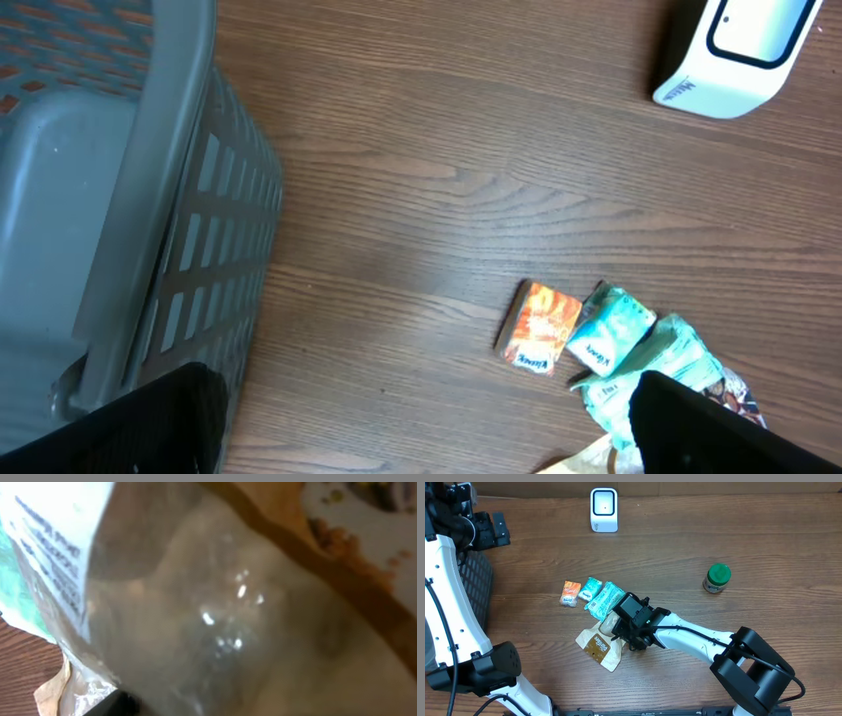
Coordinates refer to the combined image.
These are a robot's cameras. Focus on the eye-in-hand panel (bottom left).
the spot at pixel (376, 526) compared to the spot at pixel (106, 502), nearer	spot at pixel (376, 526)
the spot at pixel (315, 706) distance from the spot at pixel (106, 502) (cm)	8.2
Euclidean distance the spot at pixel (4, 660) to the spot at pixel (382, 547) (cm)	20.9
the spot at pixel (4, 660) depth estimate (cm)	19.1
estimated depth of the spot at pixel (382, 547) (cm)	6.8
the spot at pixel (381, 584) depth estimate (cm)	6.9
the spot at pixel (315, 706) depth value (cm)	7.9
